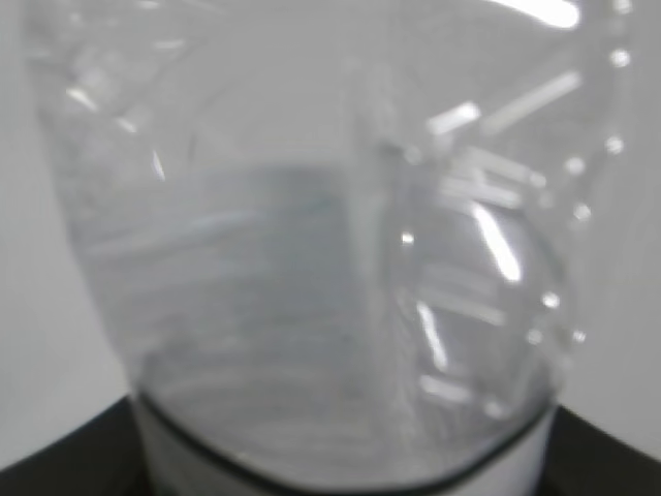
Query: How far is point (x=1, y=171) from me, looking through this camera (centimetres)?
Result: 27.4 cm
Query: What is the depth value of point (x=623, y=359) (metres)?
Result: 0.309 m
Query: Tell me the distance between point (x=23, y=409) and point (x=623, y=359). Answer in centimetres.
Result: 34.9 cm
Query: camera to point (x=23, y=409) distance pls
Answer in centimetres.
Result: 28.3 cm
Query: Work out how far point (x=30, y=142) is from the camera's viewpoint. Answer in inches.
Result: 11.6 in
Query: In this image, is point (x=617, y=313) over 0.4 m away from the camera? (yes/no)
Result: no
